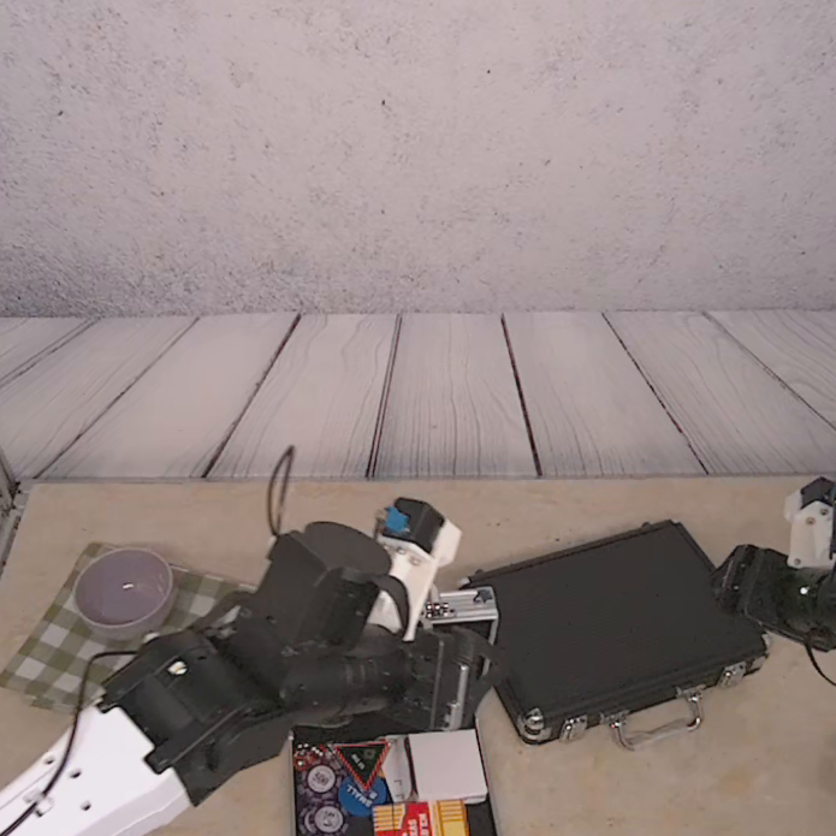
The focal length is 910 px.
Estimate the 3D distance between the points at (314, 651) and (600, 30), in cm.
67.9
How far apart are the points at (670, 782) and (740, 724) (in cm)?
11.1
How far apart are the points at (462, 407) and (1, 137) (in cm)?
60.1
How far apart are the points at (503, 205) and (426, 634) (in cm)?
58.4
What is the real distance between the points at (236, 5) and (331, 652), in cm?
64.1
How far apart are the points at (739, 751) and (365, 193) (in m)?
0.72
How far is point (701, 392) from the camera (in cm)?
117.3
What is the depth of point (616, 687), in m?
0.95
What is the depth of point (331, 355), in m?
1.13
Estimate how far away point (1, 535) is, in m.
1.22
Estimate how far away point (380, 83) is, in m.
0.88
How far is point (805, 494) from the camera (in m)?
0.85
